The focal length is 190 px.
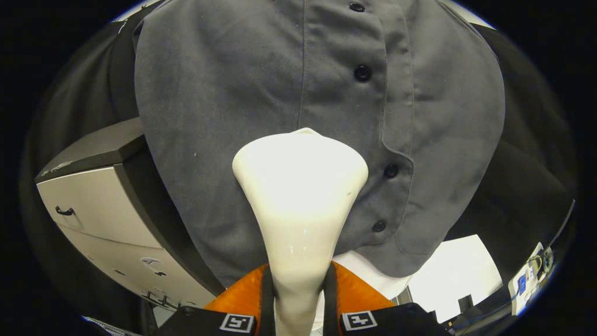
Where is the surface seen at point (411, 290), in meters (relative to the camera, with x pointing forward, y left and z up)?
(0.427, -0.405, -0.482)

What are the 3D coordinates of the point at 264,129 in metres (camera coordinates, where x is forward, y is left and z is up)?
(0.154, 0.029, 0.038)

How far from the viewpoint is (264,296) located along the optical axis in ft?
0.286

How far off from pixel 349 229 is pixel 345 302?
12.3cm

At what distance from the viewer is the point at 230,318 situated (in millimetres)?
56

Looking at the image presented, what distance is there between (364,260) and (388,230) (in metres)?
0.071

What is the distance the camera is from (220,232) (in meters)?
0.180

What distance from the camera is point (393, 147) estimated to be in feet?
0.557

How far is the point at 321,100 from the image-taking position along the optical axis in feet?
0.485

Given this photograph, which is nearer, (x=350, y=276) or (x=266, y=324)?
(x=266, y=324)

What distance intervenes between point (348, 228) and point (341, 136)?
0.115 m

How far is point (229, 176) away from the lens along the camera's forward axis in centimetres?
16.4

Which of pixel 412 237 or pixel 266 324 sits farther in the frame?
pixel 412 237

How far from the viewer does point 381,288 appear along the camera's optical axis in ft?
0.841

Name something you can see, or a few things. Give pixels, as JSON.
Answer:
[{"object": "grey button-up shirt", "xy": [247, 88]}, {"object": "pale cabinet", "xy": [95, 205]}, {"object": "cream-white garment steamer", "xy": [299, 205]}]

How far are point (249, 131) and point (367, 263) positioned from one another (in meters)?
0.254

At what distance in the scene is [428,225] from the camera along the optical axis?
20.6cm

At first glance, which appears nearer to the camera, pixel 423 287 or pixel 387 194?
pixel 387 194
